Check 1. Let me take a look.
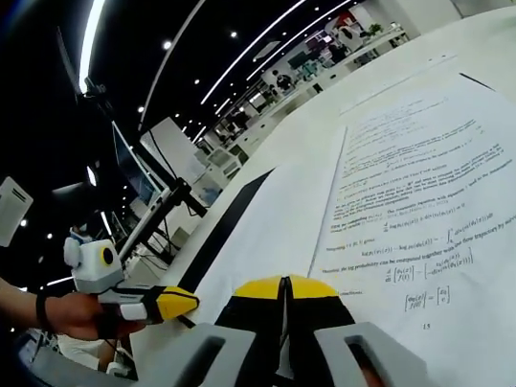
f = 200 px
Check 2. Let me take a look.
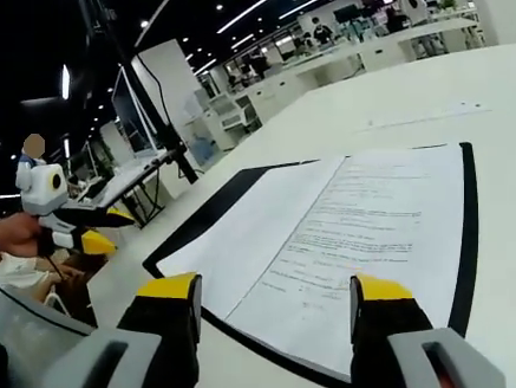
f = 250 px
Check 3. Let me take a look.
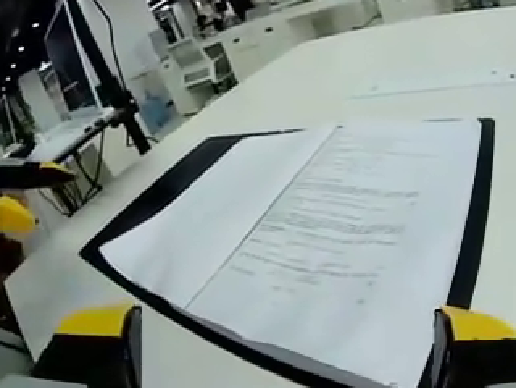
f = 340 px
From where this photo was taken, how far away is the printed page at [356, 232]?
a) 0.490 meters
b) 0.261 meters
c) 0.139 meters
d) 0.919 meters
b
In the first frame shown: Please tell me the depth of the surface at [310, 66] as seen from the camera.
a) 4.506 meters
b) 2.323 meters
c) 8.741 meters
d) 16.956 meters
a
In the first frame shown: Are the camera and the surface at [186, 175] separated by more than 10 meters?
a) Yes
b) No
b
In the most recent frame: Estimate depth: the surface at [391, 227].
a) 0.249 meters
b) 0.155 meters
a
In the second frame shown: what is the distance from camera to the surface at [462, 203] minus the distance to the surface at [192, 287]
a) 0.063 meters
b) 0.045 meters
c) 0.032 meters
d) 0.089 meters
d
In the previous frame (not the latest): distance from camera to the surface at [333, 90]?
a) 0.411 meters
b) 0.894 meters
b
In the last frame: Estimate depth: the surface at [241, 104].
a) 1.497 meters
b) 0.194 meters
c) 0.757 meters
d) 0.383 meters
c
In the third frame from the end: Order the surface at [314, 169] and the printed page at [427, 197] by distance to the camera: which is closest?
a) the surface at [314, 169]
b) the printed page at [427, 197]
b
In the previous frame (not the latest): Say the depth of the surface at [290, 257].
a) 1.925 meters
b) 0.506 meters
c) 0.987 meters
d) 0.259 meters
d
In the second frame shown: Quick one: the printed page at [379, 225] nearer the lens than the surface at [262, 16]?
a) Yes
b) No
a
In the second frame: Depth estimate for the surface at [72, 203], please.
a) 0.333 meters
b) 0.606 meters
a
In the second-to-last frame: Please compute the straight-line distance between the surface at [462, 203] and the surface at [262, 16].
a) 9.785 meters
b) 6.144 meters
b
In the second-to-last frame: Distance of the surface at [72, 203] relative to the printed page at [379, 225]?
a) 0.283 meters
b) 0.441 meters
b
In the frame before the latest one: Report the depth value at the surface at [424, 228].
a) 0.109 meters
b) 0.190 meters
b
